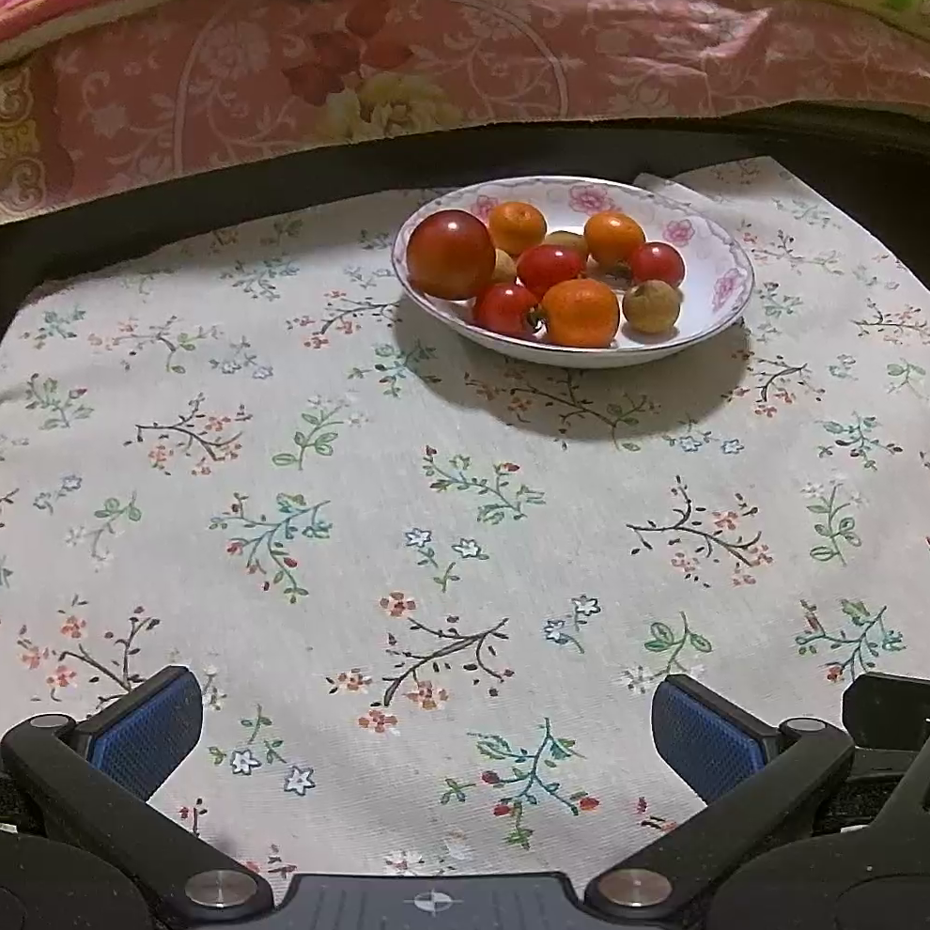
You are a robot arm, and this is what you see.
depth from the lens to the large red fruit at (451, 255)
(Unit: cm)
29.6cm
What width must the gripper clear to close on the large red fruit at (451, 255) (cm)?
4.1cm
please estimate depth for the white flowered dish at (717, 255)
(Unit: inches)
13.2in
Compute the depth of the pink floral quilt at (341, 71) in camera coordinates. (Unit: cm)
36.4cm
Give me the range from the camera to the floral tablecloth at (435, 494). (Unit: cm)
27.2cm
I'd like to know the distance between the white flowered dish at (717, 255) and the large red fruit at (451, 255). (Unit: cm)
15.2cm
